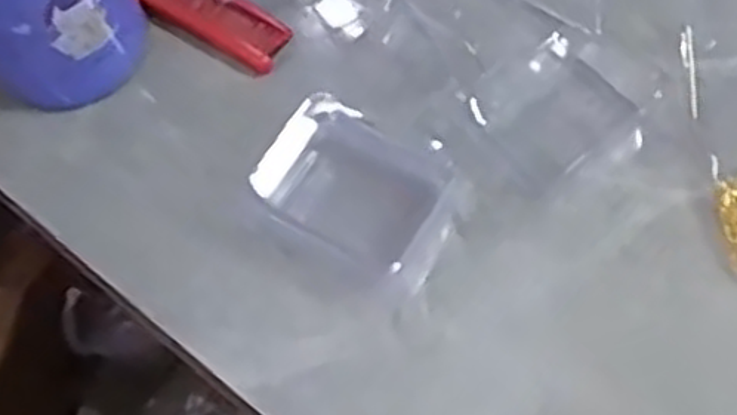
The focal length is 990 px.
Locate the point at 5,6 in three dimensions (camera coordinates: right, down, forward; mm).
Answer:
(-155, -88, 449)

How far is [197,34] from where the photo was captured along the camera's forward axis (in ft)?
1.755

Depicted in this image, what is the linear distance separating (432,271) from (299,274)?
0.060 m

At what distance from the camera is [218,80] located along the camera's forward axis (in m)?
0.520

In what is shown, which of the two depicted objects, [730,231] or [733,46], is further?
[733,46]

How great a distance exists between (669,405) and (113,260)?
0.855ft

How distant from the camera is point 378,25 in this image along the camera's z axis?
51.1cm

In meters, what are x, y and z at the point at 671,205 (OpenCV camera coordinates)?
(0.141, 0.000, 0.450)

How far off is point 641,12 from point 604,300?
6.26 inches

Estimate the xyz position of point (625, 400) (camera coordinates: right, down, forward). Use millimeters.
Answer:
(109, 81, 419)

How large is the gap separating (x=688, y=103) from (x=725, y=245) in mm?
77

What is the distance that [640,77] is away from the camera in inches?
18.87

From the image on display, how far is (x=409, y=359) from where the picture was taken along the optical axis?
0.439 m

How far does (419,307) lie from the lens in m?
0.448

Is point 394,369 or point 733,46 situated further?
point 733,46

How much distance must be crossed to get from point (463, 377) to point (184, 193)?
0.162 metres

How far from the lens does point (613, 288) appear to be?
43.8 cm

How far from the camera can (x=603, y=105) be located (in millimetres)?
476

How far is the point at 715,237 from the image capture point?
0.439 m

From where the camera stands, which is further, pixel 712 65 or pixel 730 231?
pixel 712 65

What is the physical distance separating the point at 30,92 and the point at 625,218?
0.288 m
